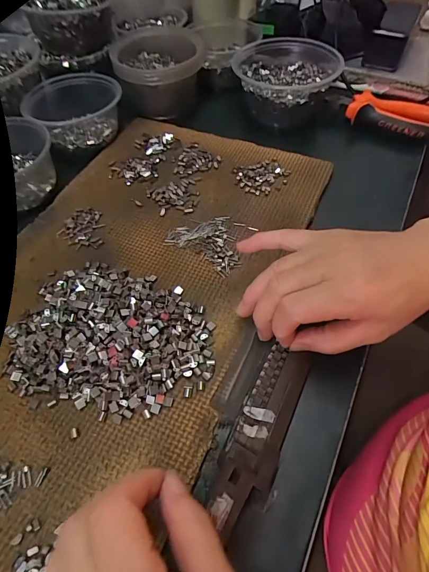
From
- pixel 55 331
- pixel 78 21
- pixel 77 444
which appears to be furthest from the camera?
pixel 78 21

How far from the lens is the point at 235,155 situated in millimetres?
420

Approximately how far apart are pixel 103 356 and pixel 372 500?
24.9 centimetres

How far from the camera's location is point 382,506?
0.278 meters

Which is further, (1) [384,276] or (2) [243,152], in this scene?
(2) [243,152]

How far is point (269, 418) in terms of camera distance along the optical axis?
0.238 m

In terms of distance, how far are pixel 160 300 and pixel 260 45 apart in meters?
0.389

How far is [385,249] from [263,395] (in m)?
0.127

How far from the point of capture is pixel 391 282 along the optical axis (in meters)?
0.219

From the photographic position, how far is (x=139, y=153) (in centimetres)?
42.8

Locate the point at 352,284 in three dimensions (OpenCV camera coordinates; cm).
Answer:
(8.5, -0.1, 21.8)

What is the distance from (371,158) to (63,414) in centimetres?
45.8

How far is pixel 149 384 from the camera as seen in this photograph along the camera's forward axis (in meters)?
0.257

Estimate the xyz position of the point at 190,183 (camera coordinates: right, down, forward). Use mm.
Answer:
(-27, -114, 393)

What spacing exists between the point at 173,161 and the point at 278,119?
15.2 centimetres

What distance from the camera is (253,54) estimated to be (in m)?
0.474

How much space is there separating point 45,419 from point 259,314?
17.1cm

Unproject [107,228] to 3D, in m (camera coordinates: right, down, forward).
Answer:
(-0.109, -0.059, 0.360)

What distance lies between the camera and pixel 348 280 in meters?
0.220

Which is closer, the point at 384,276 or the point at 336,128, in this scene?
the point at 384,276

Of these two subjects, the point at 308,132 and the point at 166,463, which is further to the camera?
the point at 308,132

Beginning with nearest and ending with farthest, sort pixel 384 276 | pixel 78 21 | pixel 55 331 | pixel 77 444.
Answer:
pixel 384 276 → pixel 77 444 → pixel 55 331 → pixel 78 21

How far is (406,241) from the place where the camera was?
0.238 m
